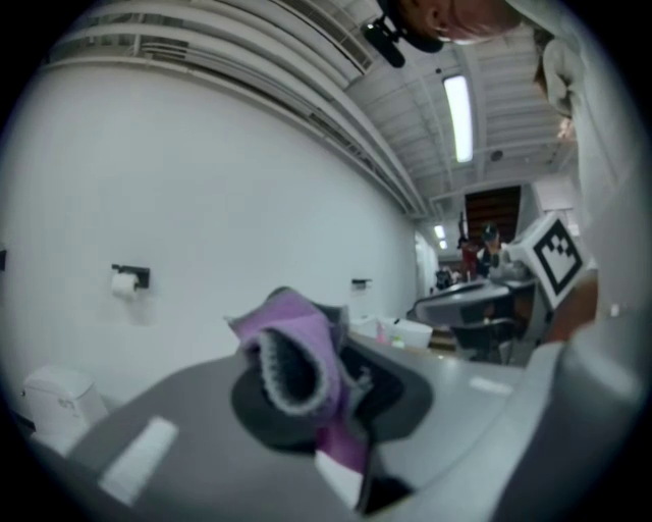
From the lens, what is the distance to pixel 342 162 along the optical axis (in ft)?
5.426

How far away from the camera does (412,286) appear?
126.47 inches

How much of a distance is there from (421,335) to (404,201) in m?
2.453

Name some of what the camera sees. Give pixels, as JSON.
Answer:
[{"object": "cloth", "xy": [294, 351]}]

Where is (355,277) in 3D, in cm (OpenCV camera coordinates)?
(29.2, 18.3, 161.6)

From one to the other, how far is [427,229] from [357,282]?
384.0 centimetres

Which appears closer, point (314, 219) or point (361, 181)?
point (314, 219)

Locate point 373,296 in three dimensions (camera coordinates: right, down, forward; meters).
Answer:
(0.579, 0.451, 1.876)

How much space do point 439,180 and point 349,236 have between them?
2230 mm

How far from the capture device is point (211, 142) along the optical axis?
2.251 feet

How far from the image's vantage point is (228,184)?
2.585 feet

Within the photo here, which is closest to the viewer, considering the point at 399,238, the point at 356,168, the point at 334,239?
the point at 334,239

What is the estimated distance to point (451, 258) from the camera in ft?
14.526

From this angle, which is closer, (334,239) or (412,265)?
(334,239)

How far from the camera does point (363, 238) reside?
1802 millimetres

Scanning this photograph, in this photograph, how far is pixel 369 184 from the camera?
2.082m

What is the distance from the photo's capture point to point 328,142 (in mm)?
1497

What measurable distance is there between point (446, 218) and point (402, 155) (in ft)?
8.655
